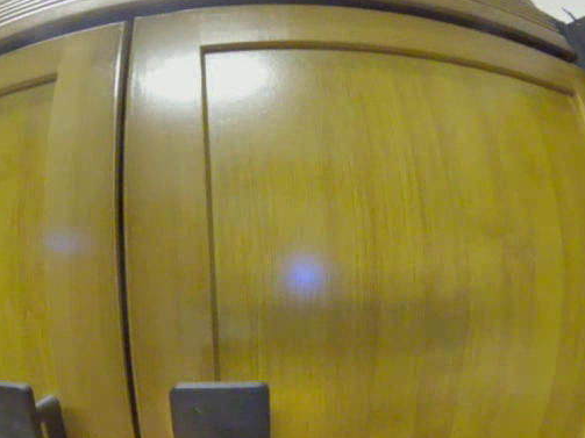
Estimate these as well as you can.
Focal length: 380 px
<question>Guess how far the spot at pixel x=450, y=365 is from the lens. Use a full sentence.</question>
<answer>The depth of the spot at pixel x=450, y=365 is 0.137 metres.</answer>
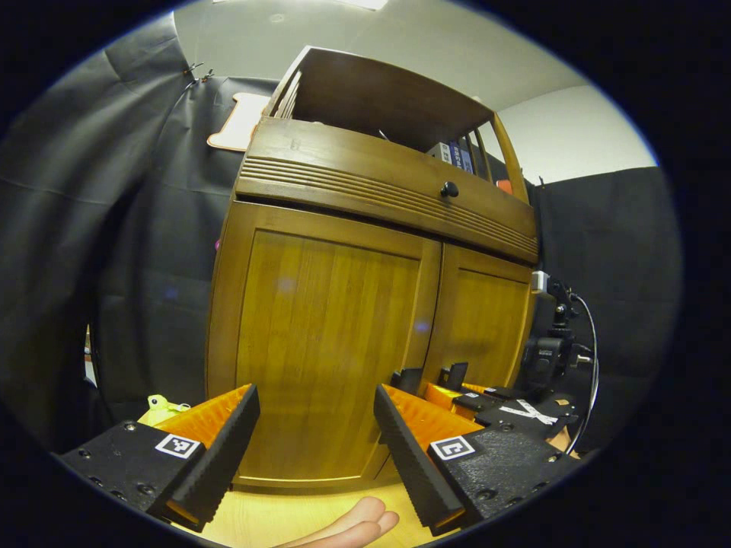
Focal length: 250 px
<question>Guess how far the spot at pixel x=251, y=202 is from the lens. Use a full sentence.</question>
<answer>The depth of the spot at pixel x=251, y=202 is 0.238 metres.</answer>
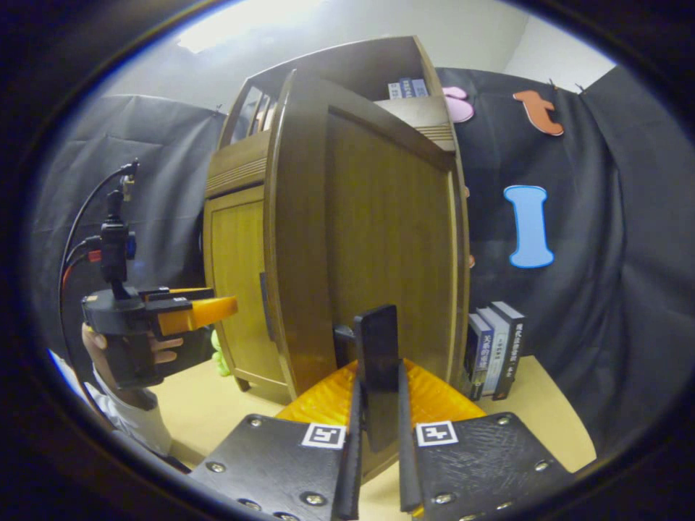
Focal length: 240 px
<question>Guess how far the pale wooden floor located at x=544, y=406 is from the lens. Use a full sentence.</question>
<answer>The depth of the pale wooden floor located at x=544, y=406 is 0.306 metres.</answer>
